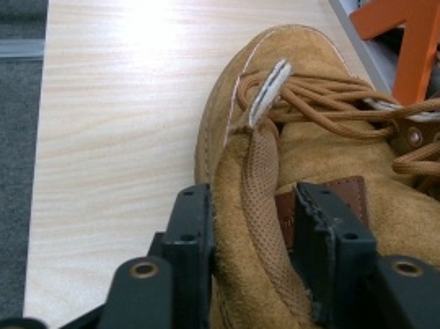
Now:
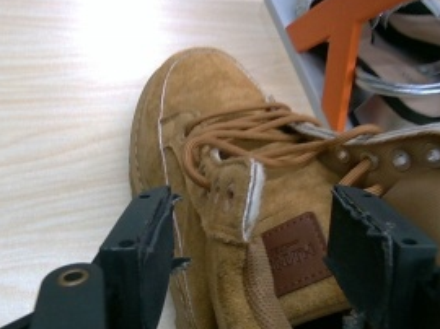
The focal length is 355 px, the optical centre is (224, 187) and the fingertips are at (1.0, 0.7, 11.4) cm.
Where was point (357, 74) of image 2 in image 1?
[439, 57]
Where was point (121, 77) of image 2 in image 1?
[188, 65]
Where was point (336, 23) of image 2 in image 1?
[415, 5]
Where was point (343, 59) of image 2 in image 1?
[422, 43]
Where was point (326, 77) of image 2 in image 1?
[399, 63]
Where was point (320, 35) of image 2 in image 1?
[393, 19]
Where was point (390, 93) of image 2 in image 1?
out of view
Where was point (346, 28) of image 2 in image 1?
[428, 10]
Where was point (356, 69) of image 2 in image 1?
[437, 52]
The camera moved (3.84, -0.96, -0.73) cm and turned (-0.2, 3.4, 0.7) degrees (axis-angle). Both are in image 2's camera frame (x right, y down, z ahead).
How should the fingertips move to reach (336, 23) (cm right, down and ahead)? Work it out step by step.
In image 1: (415, 5)
Lens distortion: small
With the camera's turn undone = (415, 5) rotated by (0.2, -3.4, -0.7) degrees = (387, 7)
Parallax in x = 387 - 336 = 51 px
Pixels from centre = 387 - 224 = 163 px
Depth = (focal length · move right - pixels from centre · move ahead) / parallax = (355 · 3.84 - 163 · (-0.73)) / 51 = (1363.2 - (-118.99)) / 51 = 1482.19 / 51 = 29.1 cm
Right of the camera = (x - centre x) · depth / focal length = (336 - 224) · 29.1 / 355 = 9.2 cm
Down from the camera = (y - centre y) · depth / focal length = (23 - 187) · 29.1 / 355 = -13.4 cm
From the fingertips = (right, down, depth) - fingertips = (9.2, -13.4, 29.1) - (1.0, 0.7, 11.4) = (8.2, -14.1, 17.7) cm
Between the fingers? no
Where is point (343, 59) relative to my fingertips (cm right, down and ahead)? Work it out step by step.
In image 1: (422, 43)
Lens distortion: small
With the camera's turn undone = (422, 43) rotated by (0.2, -3.4, -0.7) degrees = (394, 44)
Parallax in x = 394 - 343 = 51 px
Pixels from centre = 394 - 224 = 170 px
Depth = (focal length · move right - pixels from centre · move ahead) / parallax = (355 · 3.84 - 170 · (-0.73)) / 51 = (1363.2 - (-124.1)) / 51 = 1487.3 / 51 = 29.2 cm
Right of the camera = (x - centre x) · depth / focal length = (343 - 224) · 29.2 / 355 = 9.8 cm
Down from the camera = (y - centre y) · depth / focal length = (59 - 187) · 29.2 / 355 = -10.5 cm
From the fingertips = (right, down, depth) - fingertips = (9.8, -10.5, 29.2) - (1.0, 0.7, 11.4) = (8.8, -11.2, 17.8) cm
Between the fingers? no
